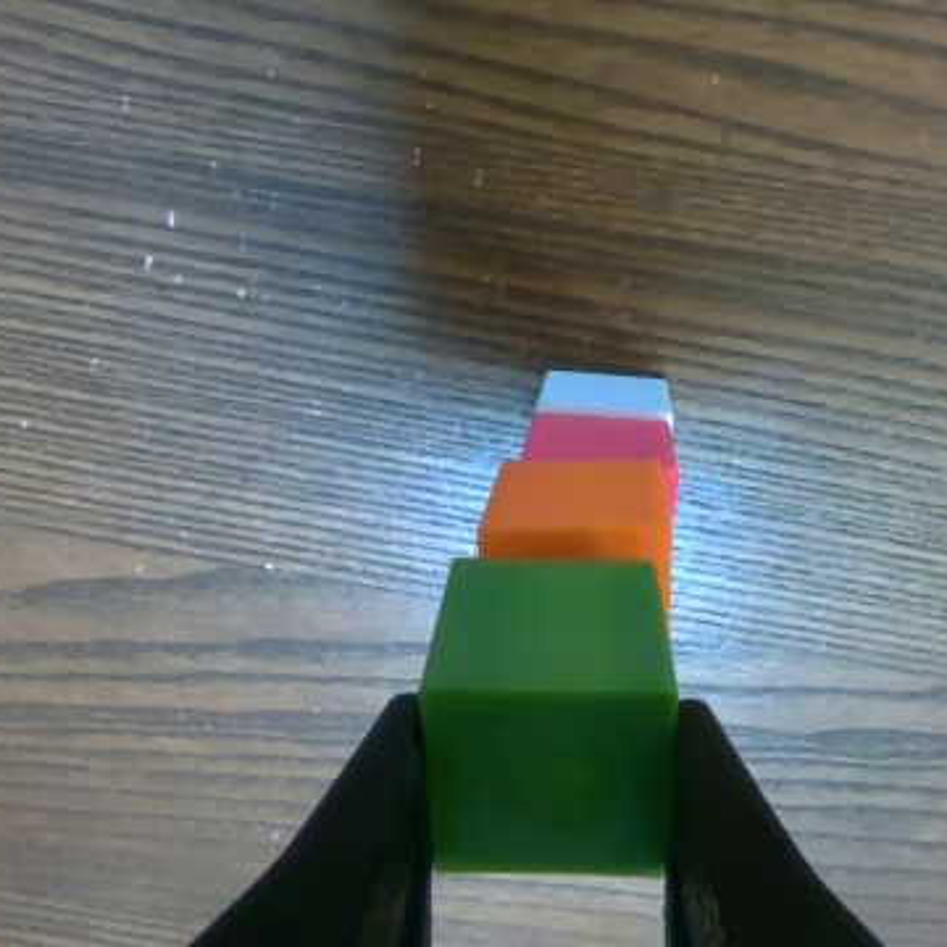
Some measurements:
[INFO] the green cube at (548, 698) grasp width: 2.5 cm
